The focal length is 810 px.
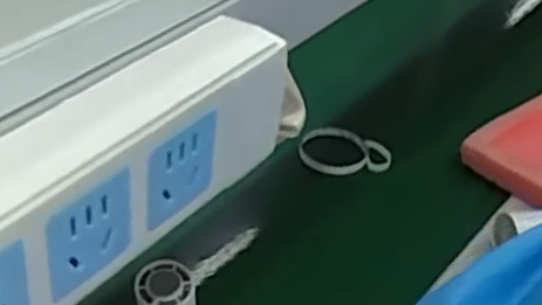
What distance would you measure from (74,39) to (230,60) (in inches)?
2.08

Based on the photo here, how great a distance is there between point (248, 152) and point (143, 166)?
0.063 meters

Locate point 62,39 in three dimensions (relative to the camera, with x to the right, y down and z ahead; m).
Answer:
(-0.062, -0.034, 0.238)

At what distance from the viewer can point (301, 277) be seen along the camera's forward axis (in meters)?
0.902

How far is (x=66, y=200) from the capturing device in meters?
0.214

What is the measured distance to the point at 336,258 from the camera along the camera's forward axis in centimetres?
92.4

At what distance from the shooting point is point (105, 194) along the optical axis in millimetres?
229

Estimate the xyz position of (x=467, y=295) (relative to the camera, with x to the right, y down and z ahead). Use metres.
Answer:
(0.082, 0.060, 0.352)

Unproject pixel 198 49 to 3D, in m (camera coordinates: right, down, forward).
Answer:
(-0.025, -0.035, 0.278)

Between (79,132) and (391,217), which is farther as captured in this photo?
(391,217)

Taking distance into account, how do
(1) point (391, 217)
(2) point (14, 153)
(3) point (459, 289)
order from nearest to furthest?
(2) point (14, 153) < (3) point (459, 289) < (1) point (391, 217)

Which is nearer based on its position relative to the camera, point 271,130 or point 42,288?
point 42,288

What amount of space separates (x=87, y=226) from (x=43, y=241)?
0.017 meters

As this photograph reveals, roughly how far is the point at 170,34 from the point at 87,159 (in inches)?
3.00

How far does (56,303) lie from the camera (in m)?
0.233

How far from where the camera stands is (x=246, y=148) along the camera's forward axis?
0.294 m

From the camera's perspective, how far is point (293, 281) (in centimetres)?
89.4

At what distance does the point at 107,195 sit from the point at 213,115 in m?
0.050

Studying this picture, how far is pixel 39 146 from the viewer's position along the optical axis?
8.94 inches

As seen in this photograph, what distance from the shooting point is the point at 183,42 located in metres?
0.282

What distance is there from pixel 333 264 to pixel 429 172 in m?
0.172

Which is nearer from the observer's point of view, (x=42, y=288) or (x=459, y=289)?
(x=42, y=288)

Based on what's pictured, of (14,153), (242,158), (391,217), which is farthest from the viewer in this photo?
(391,217)
